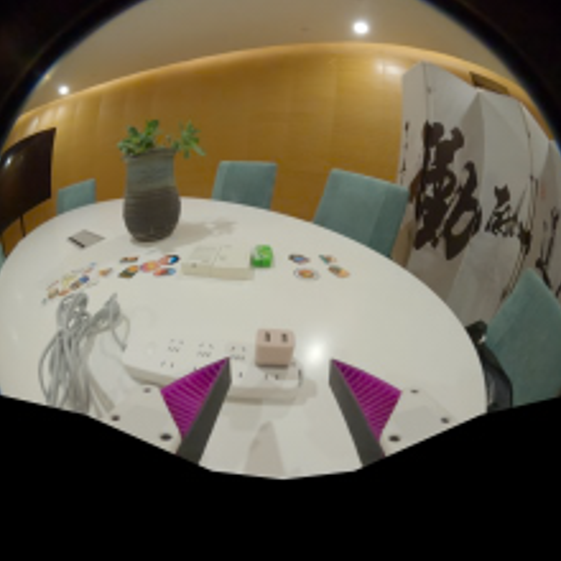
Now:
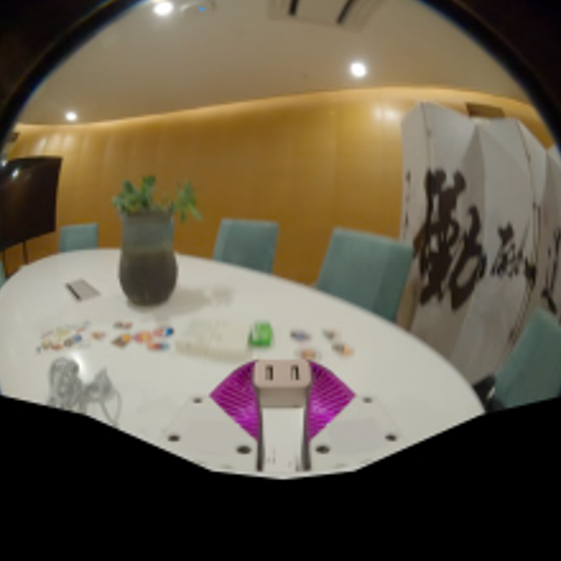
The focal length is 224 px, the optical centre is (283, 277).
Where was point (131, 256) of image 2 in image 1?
[136, 193]
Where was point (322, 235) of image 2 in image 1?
[320, 177]
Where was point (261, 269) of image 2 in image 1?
[259, 206]
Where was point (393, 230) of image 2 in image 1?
[391, 174]
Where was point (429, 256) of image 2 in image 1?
[424, 202]
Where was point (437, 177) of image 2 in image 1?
[435, 129]
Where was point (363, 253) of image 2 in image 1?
[360, 192]
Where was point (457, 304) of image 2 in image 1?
[452, 254]
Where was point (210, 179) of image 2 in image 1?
[206, 125]
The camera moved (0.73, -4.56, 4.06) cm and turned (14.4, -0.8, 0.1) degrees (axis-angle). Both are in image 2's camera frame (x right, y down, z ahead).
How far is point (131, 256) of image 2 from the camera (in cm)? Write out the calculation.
Match in image 1: (136, 193)
Lens distortion: too large to triangulate
Estimated depth ~ 50.5 cm
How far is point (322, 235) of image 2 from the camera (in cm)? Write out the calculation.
Match in image 1: (320, 177)
Lens distortion: too large to triangulate
Estimated depth ~ 244.7 cm
